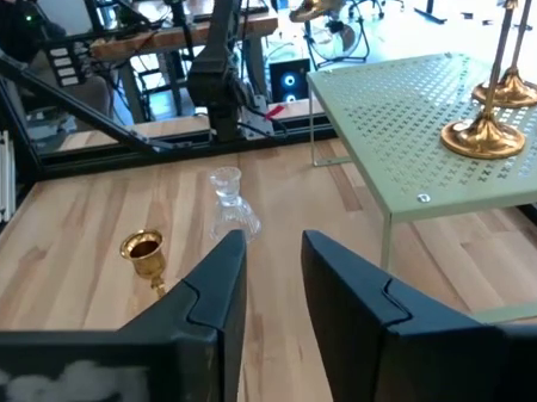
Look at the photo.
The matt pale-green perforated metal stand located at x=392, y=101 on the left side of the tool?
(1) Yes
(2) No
(2) No

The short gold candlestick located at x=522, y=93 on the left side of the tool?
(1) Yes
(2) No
(2) No

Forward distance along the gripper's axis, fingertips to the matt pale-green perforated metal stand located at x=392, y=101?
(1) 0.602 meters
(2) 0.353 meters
(2) 0.353 meters

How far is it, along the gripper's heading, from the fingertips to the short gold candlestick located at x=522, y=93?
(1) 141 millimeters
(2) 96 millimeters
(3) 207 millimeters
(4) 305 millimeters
(4) 305 millimeters

